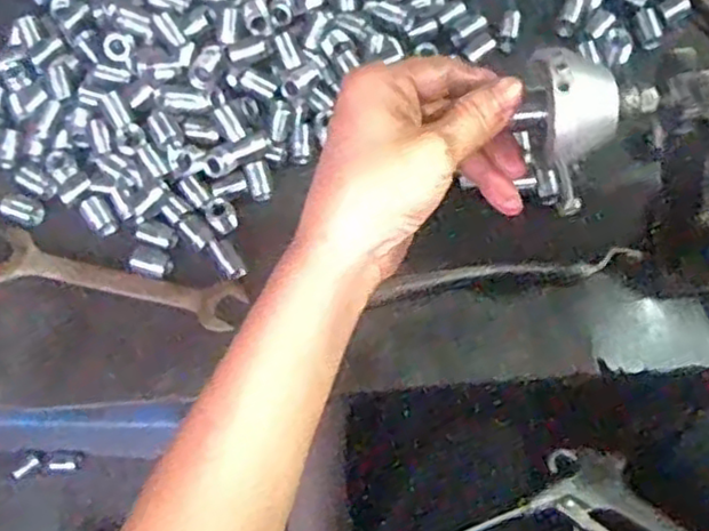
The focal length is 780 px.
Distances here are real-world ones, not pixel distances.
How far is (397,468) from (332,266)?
11.31 inches

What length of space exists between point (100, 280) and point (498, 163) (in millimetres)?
275

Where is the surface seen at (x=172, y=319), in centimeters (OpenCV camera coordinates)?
(-11.6, 3.4, 49.4)

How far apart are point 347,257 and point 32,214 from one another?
281 millimetres

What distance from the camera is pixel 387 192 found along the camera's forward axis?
1.100 feet

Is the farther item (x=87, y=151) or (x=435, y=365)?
(x=435, y=365)

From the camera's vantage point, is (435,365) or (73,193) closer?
(73,193)

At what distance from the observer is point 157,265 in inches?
19.82

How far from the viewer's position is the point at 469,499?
22.59 inches

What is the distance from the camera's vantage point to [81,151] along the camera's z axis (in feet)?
1.744

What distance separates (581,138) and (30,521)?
1.885 ft

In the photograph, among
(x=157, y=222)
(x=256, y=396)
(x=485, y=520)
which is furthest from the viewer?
(x=485, y=520)

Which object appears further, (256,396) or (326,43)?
(326,43)

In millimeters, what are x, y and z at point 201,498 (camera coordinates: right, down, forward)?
(-63, 96, 319)

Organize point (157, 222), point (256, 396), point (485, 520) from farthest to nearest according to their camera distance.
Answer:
point (485, 520) → point (157, 222) → point (256, 396)

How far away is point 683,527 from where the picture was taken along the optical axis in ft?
1.787

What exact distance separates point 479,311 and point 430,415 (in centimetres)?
8.9

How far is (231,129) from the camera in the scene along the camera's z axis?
0.512 meters

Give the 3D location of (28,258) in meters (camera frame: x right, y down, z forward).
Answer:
(-0.214, -0.004, 0.510)

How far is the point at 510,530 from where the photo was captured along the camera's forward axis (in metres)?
0.566

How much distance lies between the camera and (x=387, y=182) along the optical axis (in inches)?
13.20

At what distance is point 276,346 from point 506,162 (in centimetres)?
13.5

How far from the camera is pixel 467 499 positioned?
1.883ft
